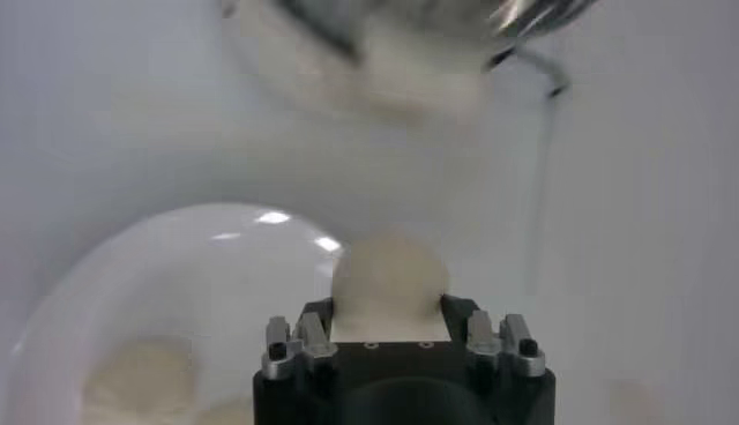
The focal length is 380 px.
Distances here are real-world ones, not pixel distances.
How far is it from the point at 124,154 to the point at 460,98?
288mm

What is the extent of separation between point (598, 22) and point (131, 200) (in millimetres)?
668

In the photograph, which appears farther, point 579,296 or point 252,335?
point 579,296

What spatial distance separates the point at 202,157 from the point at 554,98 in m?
0.47

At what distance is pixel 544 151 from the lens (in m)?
0.53

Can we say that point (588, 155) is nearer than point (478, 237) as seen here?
No

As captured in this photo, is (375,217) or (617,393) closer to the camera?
(375,217)

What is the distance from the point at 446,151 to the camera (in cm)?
46.5

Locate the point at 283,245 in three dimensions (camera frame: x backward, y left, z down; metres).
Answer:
(-0.370, 0.086, 0.025)

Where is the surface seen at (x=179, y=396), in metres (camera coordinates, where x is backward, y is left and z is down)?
(-0.334, 0.171, 0.157)

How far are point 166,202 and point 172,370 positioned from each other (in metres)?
0.15

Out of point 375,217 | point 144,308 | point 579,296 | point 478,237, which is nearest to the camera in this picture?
point 144,308

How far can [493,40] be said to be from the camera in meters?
0.23

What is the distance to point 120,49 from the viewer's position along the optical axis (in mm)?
331

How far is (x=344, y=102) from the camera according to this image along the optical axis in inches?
16.25

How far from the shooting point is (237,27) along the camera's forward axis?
35.5 cm

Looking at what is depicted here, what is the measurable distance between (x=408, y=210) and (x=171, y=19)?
0.30m

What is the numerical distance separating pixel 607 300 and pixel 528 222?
0.20m

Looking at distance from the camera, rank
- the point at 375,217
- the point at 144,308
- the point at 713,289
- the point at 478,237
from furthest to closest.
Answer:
1. the point at 713,289
2. the point at 478,237
3. the point at 375,217
4. the point at 144,308

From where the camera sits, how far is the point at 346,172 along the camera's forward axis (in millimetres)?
413

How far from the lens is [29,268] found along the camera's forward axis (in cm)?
30.3

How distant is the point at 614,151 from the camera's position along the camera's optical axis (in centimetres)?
57.5

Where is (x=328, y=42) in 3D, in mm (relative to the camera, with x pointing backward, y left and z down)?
(-243, 28, -113)
